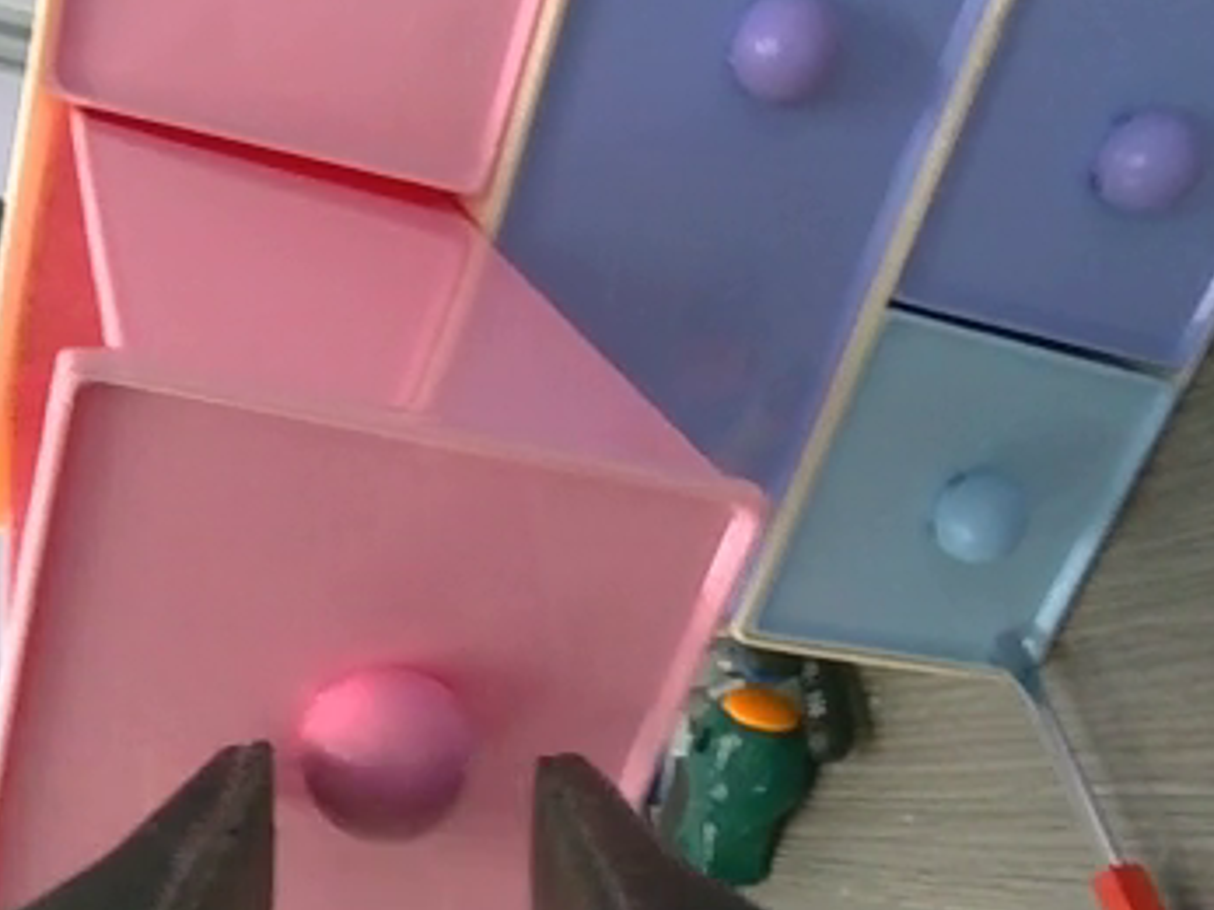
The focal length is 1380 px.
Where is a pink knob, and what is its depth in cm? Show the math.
Position in the image: (386, 740)
Edges: (299, 754), (470, 754)
Size in pixels = 470 - 299 = 171 px
Physical size: about 1.9 cm
Distance from the camera = focal length * physical size / size in pixels = 1380 * 1.9 / 171 = 15.3 cm
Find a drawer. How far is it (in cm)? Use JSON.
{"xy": [1163, 75], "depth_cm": 26.0}
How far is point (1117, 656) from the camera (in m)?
0.30
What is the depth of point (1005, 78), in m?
0.25
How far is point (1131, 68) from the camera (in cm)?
25.8
